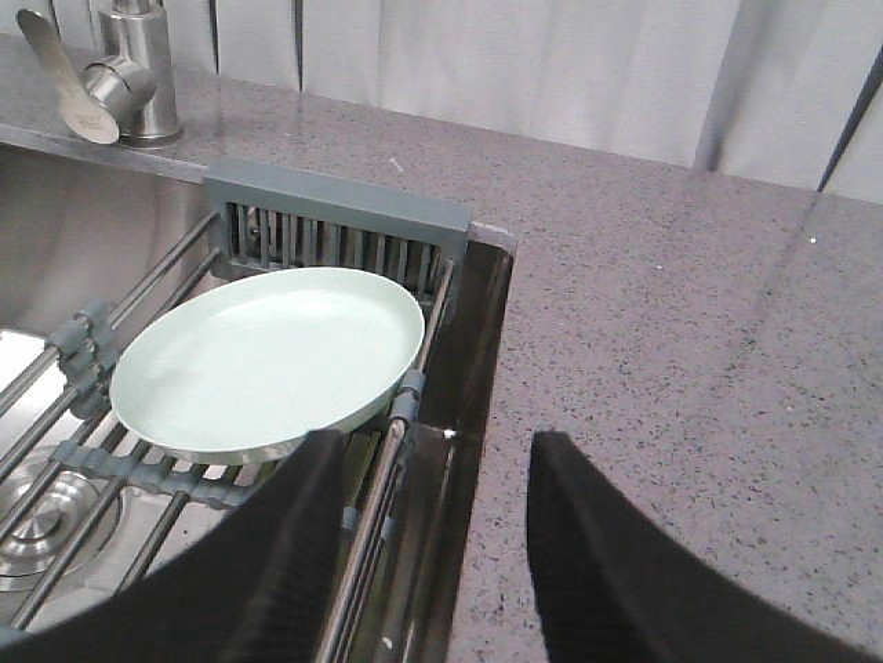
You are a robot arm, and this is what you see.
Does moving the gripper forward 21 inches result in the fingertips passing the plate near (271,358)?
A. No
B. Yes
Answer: B. Yes
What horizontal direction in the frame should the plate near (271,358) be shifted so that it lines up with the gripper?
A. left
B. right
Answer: B. right
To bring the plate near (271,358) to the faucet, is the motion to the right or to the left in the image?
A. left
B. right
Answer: A. left
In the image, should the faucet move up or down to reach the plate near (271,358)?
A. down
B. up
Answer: A. down
